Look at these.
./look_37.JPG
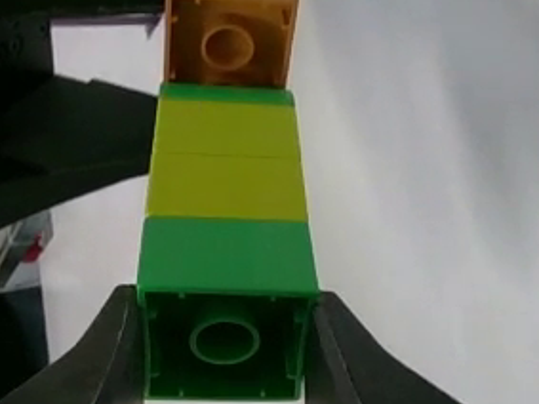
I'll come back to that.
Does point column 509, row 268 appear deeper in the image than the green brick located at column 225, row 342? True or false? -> true
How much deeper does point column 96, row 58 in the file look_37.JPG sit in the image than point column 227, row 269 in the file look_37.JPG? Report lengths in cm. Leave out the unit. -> 58.7
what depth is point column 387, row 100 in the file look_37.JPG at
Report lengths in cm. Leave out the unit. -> 33.2
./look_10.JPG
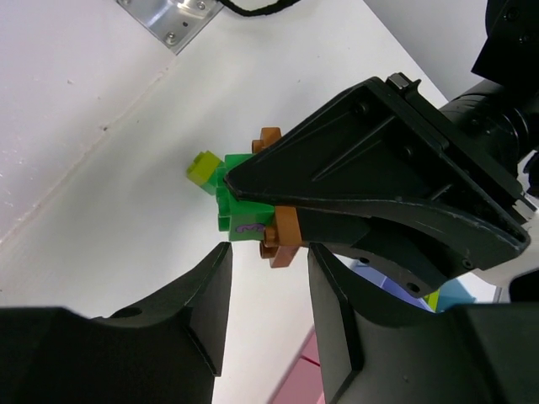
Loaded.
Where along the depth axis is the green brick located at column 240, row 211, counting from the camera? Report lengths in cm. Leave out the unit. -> 14.3
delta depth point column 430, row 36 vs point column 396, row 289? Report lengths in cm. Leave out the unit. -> 19.6
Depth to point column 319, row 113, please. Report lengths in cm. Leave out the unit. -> 15.2
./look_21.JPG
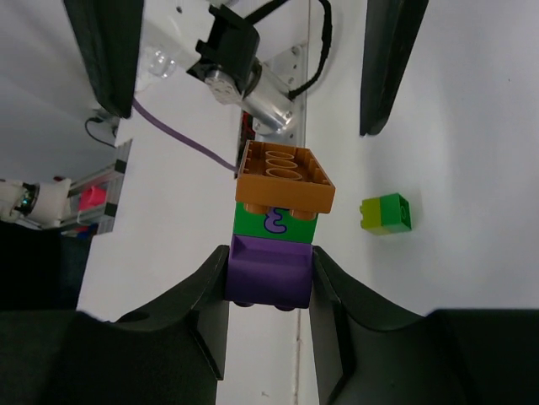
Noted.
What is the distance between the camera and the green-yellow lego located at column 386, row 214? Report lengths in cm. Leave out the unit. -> 32.4
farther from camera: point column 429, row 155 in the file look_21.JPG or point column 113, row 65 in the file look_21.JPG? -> point column 429, row 155 in the file look_21.JPG
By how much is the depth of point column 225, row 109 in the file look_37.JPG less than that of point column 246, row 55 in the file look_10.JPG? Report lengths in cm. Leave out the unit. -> 27.4
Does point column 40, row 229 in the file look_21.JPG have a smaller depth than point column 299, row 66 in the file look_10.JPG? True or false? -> false
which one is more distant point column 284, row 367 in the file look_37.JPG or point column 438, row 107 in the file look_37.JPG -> point column 438, row 107 in the file look_37.JPG
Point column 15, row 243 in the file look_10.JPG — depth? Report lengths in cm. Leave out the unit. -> 30.2
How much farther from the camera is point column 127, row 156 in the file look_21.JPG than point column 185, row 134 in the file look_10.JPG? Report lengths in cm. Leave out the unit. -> 41.0
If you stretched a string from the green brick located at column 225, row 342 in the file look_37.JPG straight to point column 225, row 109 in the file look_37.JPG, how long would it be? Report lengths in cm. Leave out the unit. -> 5.8
